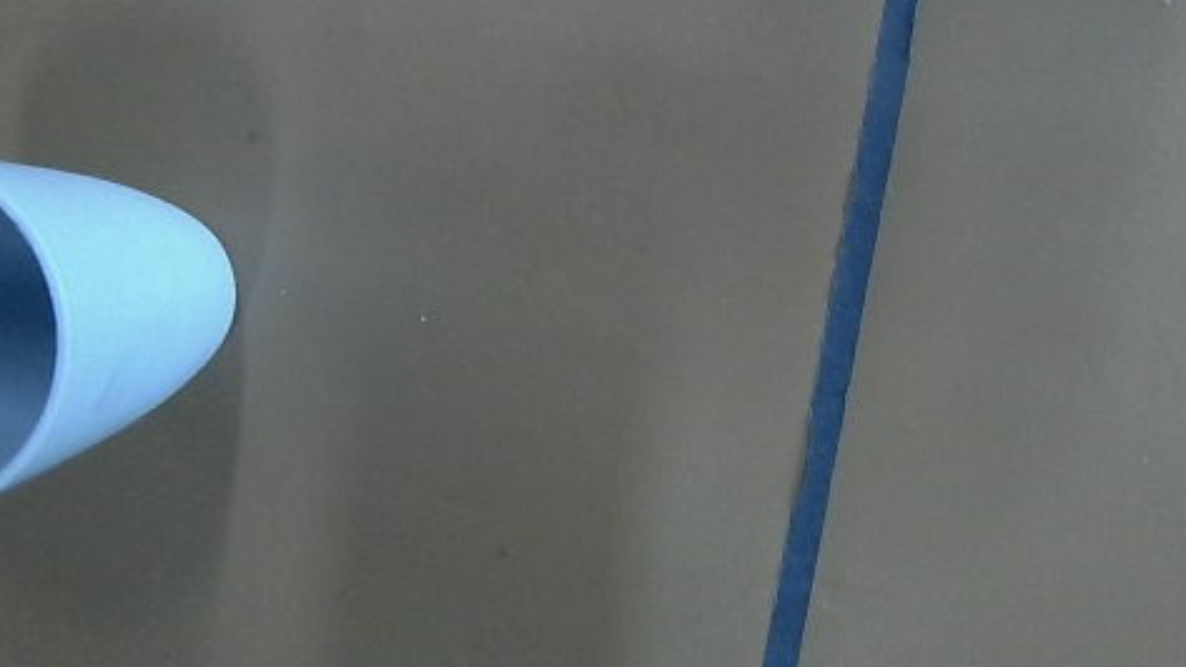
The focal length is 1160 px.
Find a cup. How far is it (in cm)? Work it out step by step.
Position in the image: (116, 324)
Endpoints: (57, 171), (57, 462)
Size in pixels = 462 - 171 = 291 px
Actual size ≈ 6.9 cm
Distance from the camera = focal length · actual size / size in pixels = 1160 · 6.9 / 291 = 27.5 cm
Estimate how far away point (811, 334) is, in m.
0.334
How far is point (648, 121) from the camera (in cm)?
33.5
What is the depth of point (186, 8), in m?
0.344
